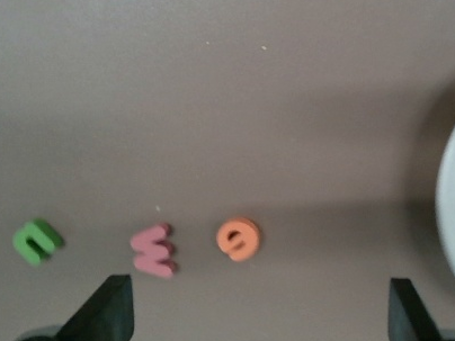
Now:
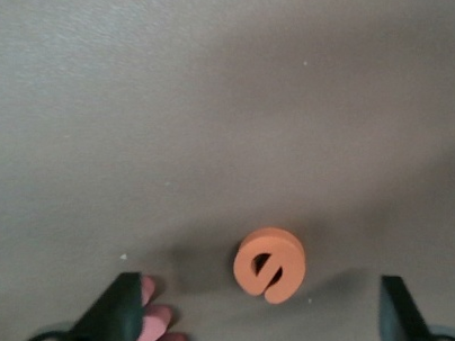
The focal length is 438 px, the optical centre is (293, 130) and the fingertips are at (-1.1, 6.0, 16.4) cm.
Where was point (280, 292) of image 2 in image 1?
[240, 255]
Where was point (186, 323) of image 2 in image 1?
[178, 257]
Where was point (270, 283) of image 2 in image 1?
[235, 248]
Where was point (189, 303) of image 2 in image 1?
[184, 245]
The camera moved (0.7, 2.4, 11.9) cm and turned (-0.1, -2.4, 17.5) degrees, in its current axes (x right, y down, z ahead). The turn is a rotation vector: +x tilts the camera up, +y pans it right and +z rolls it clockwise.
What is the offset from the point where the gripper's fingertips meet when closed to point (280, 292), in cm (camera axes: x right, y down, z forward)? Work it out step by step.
Match in image 1: (240, 255)
Lens distortion: small
With the camera's turn undone = (240, 255) rotated by (0.1, 2.4, -17.5) degrees = (298, 261)
Disparity in y = 261 - 292 = -31 px
Pixels from centre = 261 - 130 = 131 px
Depth = (focal length * move down - pixels from centre * move ahead) / disparity = (438 * 2.4 - 131 * 11.9) / (-31) = (1051.2 - 1558.9) / (-31) = -507.7 / (-31) = 16.4 cm
Right of the camera = (x - centre x) * depth / focal length = (280 - 293) * 16.4 / 438 = -0.5 cm
Down from the camera = (y - centre y) * depth / focal length = (292 - 130) * 16.4 / 438 = 6.1 cm
From the fingertips = (right, down, depth) - fingertips = (-0.5, 6.1, 16.4) - (-1.1, 6.0, 16.4) = (0.6, 0.1, 0.0) cm
Would closing now pinch that exact spot? yes
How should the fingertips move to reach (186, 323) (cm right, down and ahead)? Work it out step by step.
Match in image 1: (178, 257)
Lens distortion: small
With the camera's turn undone = (178, 257) rotated by (0.1, 2.4, -17.5) degrees = (240, 281)
Disparity in x = 240 - 186 = 54 px
Pixels from centre = 240 - 293 = -53 px
Depth = (focal length * move right - pixels from centre * move ahead) / disparity = (438 * 0.7 - (-53) * 11.9) / 54 = (306.6 - (-630.7)) / 54 = 937.3 / 54 = 17.4 cm
Right of the camera = (x - centre x) * depth / focal length = (186 - 293) * 17.4 / 438 = -4.3 cm
Down from the camera = (y - centre y) * depth / focal length = (323 - 130) * 17.4 / 438 = 7.7 cm
From the fingertips = (right, down, depth) - fingertips = (-4.3, 7.7, 17.4) - (-1.1, 6.0, 16.4) = (-3.2, 1.7, 1.0) cm
Would closing now pinch that exact spot? no
